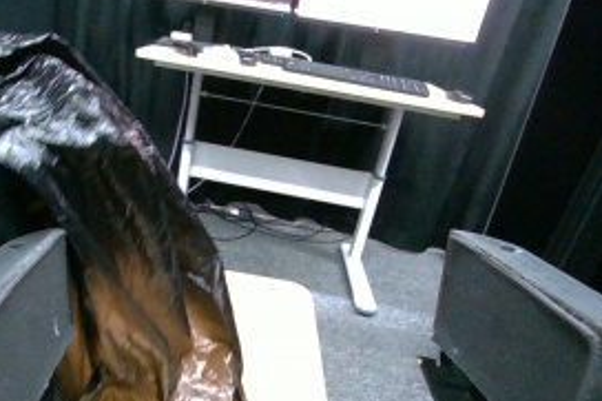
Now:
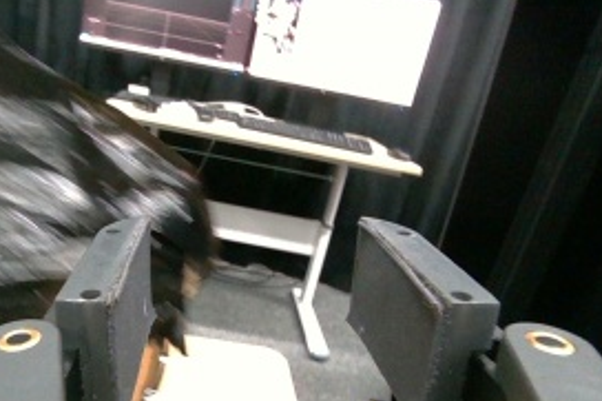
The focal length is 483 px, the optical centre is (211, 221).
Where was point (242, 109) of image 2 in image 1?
[289, 54]
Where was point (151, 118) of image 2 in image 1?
[193, 63]
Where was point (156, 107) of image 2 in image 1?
[197, 51]
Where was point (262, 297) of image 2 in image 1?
[309, 252]
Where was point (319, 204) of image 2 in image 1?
[371, 154]
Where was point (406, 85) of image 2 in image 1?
[471, 16]
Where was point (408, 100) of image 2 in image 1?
[472, 36]
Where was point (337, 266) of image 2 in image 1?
[389, 219]
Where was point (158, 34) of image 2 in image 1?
out of view
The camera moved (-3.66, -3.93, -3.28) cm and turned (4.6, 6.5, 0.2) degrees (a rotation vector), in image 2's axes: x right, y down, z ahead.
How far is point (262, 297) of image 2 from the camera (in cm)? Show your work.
Match in image 1: (309, 252)
Lens distortion: small
Corrected for the turn = (309, 252) rotated by (-4.6, -6.5, -0.2) degrees = (254, 290)
Parallax in x = 254 − 262 = -8 px, too small to triangulate
Depth ≈ 202.7 cm
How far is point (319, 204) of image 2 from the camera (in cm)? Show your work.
Match in image 1: (371, 154)
Lens distortion: small
Corrected for the turn = (371, 154) rotated by (-4.6, -6.5, -0.2) degrees = (311, 194)
Parallax in y = 194 − 204 = -10 px
Pixels from centre = 194 − 221 = -27 px
Depth = (focal length × move down − pixels from centre × move ahead) ÷ parallax = (483 × (-3.93) − (-27) × (-3.28)) ÷ (-10) = (-1898.19 − 88.56) ÷ (-10) = -1986.75 ÷ (-10) = 198.7 cm
